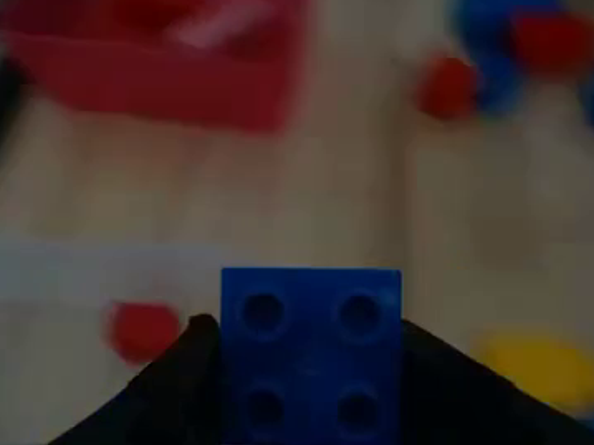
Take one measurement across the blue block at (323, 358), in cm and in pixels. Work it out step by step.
True span ~ 3.0 cm
Opposite edges: (222, 358), (401, 358)
Span in pixels = 401 - 222 = 179 px
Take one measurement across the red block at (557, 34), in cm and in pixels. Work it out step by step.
True span ~ 3.9 cm
Opposite edges: (557, 12), (557, 75)
Span in pixels = 75 - 12 = 63 px
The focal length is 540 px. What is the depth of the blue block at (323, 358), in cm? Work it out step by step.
Depth = focal length * true span / span in pixels = 540 * 3.0 / 179 = 9.1 cm
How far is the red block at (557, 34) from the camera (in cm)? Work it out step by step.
Depth = focal length * true span / span in pixels = 540 * 3.9 / 63 = 33.4 cm
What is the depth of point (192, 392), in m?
0.07
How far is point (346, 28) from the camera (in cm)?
37.1
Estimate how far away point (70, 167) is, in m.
0.33
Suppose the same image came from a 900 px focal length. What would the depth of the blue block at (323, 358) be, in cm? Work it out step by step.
Depth = focal length * true span / span in pixels = 900 * 3.0 / 179 = 15.1 cm
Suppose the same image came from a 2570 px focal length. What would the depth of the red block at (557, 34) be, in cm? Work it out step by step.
Depth = focal length * true span / span in pixels = 2570 * 3.9 / 63 = 159.1 cm
